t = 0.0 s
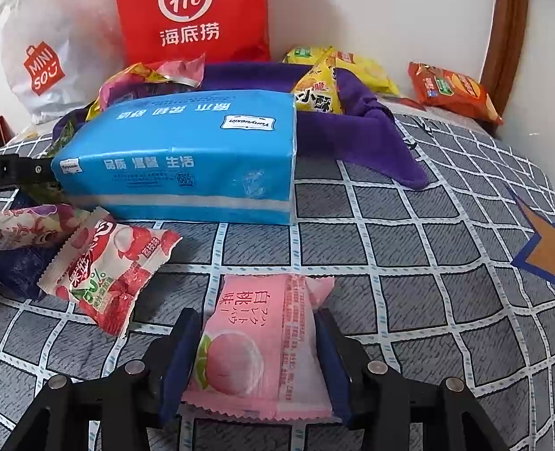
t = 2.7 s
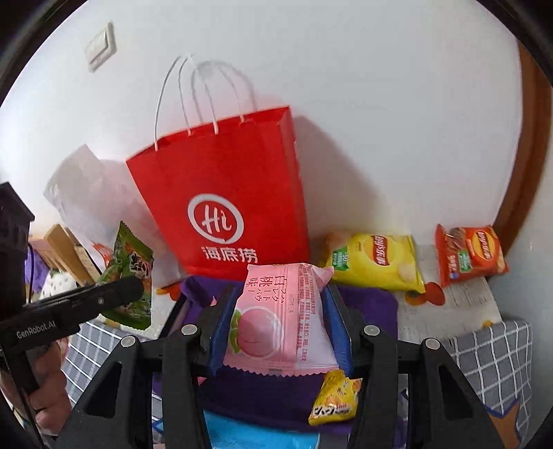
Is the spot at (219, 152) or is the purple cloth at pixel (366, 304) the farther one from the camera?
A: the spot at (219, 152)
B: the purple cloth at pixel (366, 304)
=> B: the purple cloth at pixel (366, 304)
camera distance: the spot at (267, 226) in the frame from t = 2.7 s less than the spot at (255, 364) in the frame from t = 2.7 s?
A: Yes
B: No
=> B: No
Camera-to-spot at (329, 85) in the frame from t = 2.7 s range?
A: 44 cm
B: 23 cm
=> B: 23 cm
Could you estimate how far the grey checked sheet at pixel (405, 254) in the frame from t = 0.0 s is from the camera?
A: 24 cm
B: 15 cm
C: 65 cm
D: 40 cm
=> B: 15 cm
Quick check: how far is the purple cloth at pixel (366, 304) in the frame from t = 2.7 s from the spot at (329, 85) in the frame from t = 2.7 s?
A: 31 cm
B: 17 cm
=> A: 31 cm
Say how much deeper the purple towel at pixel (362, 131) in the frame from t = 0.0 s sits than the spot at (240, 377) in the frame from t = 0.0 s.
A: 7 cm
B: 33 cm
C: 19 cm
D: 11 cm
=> D: 11 cm
